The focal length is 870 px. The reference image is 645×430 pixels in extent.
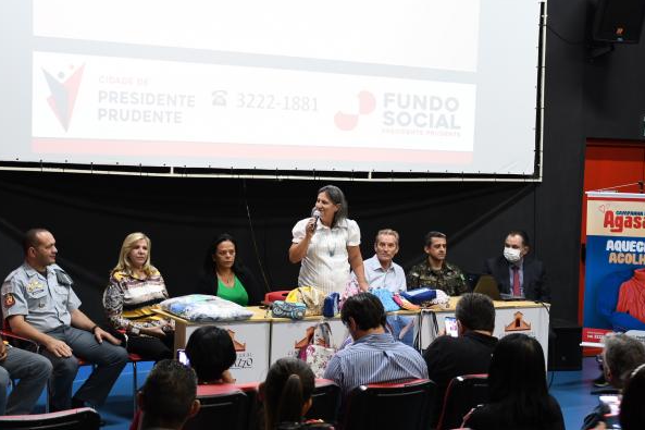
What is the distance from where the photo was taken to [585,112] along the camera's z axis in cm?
842

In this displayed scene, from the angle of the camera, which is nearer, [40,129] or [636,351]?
[636,351]

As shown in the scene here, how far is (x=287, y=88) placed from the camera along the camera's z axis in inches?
265

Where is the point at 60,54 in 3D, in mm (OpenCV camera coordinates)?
(-1776, -1083, 5922)

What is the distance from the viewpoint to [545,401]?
9.66ft

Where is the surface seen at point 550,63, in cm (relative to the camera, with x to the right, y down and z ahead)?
(214, -141, 821)

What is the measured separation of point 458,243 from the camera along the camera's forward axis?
8005 mm

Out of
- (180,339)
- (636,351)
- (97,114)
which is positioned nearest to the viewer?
(636,351)

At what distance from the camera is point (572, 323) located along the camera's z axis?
7454mm

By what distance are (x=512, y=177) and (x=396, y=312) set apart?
9.45ft

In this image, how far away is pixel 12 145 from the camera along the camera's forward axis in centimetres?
584

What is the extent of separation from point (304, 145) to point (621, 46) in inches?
143

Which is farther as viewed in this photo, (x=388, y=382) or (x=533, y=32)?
(x=533, y=32)

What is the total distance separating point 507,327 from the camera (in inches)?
236

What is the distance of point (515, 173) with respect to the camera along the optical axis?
7901mm

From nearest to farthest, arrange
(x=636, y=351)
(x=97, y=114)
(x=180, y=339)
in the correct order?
(x=636, y=351) → (x=180, y=339) → (x=97, y=114)

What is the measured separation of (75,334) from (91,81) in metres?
1.83

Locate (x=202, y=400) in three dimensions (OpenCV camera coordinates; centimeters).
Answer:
(-42, 65, 306)

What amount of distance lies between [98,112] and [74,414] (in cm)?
357

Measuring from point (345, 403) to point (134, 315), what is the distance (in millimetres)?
2413

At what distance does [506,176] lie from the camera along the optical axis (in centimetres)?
793

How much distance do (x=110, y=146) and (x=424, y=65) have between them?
2744 millimetres
